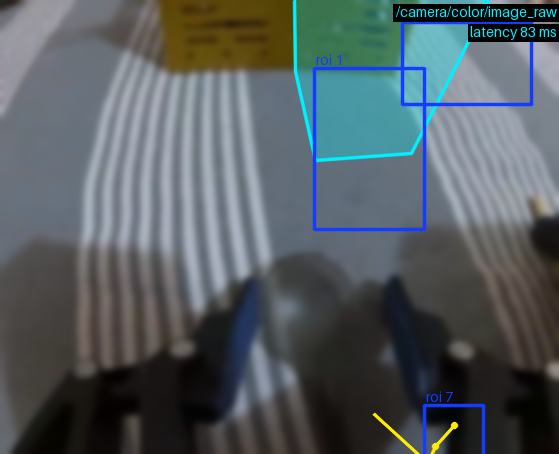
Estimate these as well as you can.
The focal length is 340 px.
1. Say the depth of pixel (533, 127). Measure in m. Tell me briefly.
The z-distance from the camera to pixel (533, 127) is 0.183 m.
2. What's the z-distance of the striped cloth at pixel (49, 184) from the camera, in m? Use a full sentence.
The camera depth at the striped cloth at pixel (49, 184) is 0.144 m.
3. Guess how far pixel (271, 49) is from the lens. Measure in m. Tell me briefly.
The depth of pixel (271, 49) is 0.182 m.
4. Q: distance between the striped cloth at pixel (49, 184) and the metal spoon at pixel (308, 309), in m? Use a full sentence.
As the crow flies, the striped cloth at pixel (49, 184) to the metal spoon at pixel (308, 309) is 0.142 m.
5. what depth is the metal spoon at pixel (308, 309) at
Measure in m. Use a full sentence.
The metal spoon at pixel (308, 309) appears at a camera distance of 0.115 m.
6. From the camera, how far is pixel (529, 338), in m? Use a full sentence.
In this image, the depth of pixel (529, 338) is roughly 0.117 m.
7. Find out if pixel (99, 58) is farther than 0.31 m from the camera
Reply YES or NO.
NO
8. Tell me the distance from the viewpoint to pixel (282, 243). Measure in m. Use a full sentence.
The estimated depth of pixel (282, 243) from the camera is 0.136 m.
